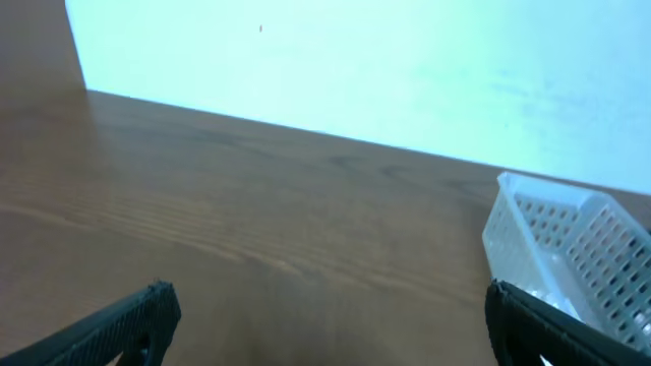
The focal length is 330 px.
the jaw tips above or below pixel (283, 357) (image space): above
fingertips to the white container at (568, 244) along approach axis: 263 mm
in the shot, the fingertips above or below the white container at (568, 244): below
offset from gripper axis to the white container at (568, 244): 299 mm right and 175 mm down
